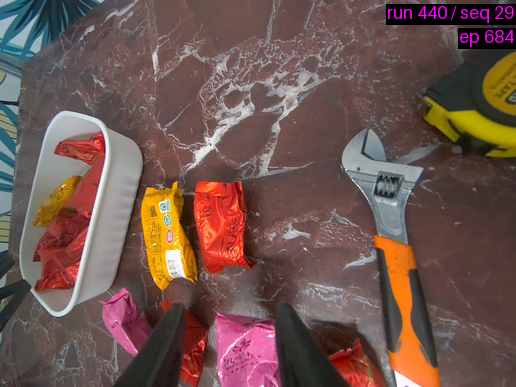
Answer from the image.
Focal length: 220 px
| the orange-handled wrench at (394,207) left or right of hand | right |
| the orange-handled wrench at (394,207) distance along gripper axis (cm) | 9 |
